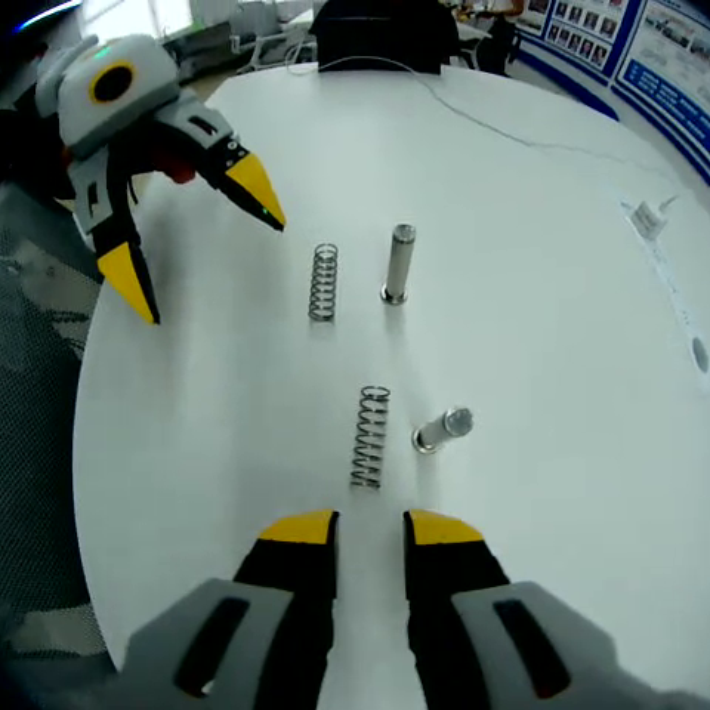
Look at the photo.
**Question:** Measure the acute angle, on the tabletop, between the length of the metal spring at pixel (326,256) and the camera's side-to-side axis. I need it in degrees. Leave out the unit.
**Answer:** 89

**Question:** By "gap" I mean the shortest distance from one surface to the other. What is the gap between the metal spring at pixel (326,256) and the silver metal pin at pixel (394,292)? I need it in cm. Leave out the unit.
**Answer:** 2.7

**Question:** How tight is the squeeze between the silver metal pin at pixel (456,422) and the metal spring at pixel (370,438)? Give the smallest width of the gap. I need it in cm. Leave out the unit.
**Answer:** 1.4

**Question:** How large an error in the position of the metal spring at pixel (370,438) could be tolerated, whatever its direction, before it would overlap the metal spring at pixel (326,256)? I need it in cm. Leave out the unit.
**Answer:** 4.6

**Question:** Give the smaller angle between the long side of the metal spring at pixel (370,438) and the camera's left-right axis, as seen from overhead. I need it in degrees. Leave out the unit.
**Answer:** 82

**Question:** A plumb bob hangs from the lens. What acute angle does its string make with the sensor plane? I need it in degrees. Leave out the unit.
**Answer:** 68

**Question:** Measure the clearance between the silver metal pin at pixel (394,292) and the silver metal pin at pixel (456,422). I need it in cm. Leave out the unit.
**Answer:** 7.8

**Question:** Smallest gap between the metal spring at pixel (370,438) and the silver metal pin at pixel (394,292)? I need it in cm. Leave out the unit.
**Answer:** 5.4

